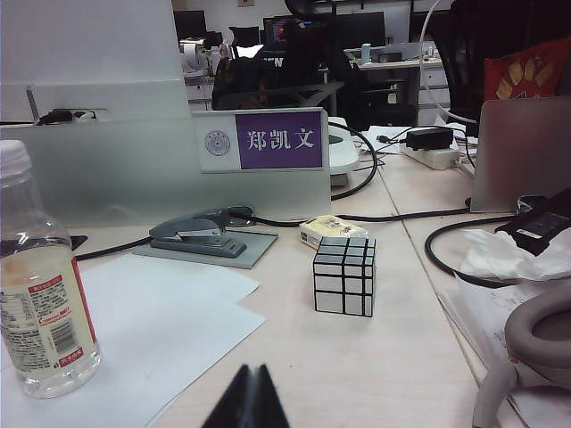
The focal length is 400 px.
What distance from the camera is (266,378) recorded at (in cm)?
33.3

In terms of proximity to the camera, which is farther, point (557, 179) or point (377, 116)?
point (377, 116)

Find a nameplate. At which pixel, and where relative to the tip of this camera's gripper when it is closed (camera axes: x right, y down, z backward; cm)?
(260, 141), offset (-3.5, -13.8, -47.9)

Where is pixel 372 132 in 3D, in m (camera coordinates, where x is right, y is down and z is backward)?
(0.227, -0.223, -1.130)

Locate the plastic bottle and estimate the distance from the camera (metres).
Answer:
(40, 293), 0.304 metres

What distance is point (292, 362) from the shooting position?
34.9 centimetres

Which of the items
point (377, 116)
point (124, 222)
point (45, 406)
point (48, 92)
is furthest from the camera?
point (377, 116)

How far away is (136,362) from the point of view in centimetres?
36.2

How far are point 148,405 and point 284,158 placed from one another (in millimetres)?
365

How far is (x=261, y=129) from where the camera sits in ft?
1.862

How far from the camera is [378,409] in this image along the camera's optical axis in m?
0.299

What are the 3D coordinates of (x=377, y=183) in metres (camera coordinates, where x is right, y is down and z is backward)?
(0.162, -0.055, -0.757)

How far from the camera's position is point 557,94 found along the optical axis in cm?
58.1

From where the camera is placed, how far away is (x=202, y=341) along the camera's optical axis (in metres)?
0.381

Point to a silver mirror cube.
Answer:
(344, 275)

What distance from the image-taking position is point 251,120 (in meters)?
0.564

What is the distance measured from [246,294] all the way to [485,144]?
0.386 meters

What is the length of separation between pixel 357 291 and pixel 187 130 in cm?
34.3

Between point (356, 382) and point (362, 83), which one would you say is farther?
point (362, 83)

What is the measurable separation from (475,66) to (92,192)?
0.676 m

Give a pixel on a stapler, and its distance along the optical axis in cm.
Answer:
(201, 234), 53.1 cm
